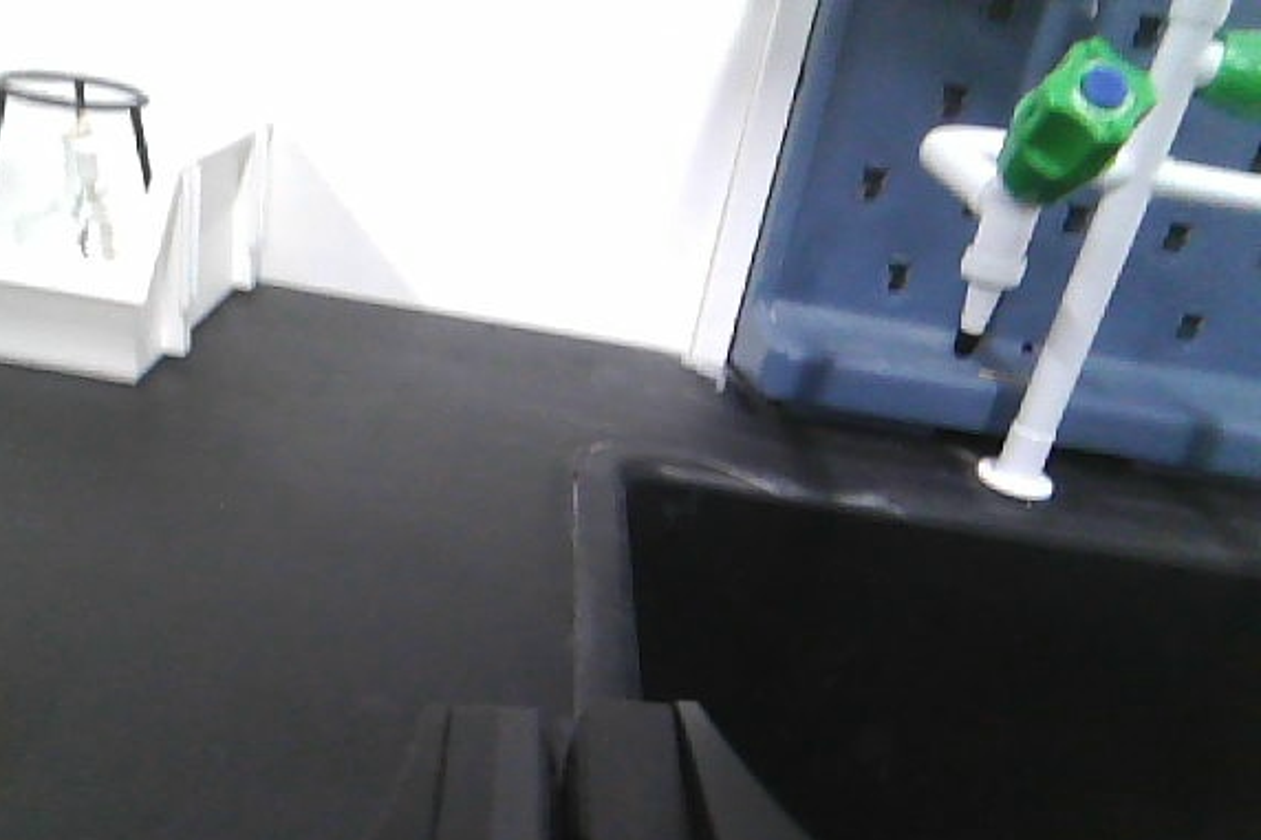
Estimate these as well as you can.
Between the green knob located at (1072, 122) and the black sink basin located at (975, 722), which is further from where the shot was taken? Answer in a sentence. Between the black sink basin located at (975, 722) and the green knob located at (1072, 122), the greater distance from the camera belongs to the black sink basin.
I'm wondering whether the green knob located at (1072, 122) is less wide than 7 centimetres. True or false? true
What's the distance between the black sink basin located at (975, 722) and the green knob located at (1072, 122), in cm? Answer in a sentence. In the real scene, the black sink basin located at (975, 722) and the green knob located at (1072, 122) are separated by 39.7 centimetres, point to point.
